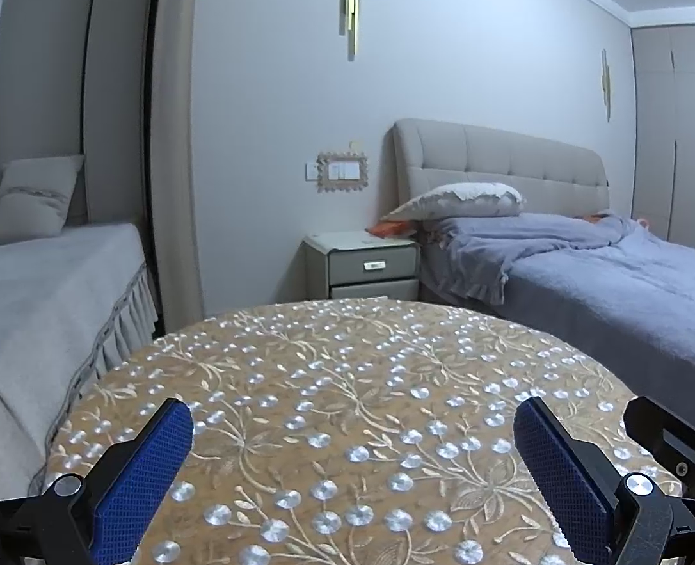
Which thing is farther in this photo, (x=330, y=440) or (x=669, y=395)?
(x=669, y=395)

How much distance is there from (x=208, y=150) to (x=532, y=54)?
224.2cm

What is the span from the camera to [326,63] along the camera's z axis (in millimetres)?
1813

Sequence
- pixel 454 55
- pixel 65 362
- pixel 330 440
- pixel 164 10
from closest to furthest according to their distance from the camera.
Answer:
pixel 330 440 < pixel 65 362 < pixel 164 10 < pixel 454 55

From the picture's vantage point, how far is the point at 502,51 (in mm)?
2129

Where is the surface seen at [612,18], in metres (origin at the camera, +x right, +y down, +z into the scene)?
(2.418, -2.458, 2.378)

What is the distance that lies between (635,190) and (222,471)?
13.210 feet

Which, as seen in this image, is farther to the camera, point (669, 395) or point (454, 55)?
point (454, 55)

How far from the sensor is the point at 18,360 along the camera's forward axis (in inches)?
13.27

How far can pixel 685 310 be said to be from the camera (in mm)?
846

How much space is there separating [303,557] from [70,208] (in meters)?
1.541

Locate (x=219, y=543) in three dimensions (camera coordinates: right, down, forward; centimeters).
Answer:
(-10.5, 21.0, 25.5)

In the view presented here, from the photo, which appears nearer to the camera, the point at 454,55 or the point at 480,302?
the point at 480,302

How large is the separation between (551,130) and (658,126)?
1407 millimetres

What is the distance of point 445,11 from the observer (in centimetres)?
192.7

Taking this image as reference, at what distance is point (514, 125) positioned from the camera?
2304 millimetres

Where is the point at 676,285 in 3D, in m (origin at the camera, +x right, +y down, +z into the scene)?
(1.224, -0.004, 1.090)

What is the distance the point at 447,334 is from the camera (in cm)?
65.3

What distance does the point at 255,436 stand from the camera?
395 mm

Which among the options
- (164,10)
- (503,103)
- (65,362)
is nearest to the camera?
(65,362)

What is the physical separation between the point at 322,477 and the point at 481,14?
8.828 feet

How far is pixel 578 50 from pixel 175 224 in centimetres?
313.3

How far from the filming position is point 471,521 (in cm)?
28.2
